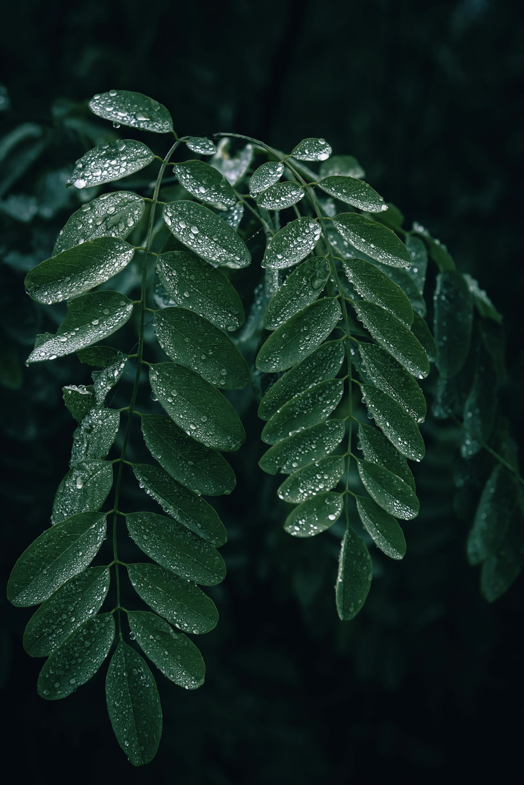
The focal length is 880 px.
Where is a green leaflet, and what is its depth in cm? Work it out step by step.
Pixel: (133, 705)
Edges: (122, 640), (143, 763)
Span in pixels = sqrt((143 - 122)**2 + (763 - 640)**2) = 125 px
Physical span ~ 4.1 cm
Distance = focal length * physical span / span in pixels = 880 * 4.1 / 125 = 28.9 cm
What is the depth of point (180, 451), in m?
0.300
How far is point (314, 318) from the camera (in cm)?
30.4
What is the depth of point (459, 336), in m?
0.381
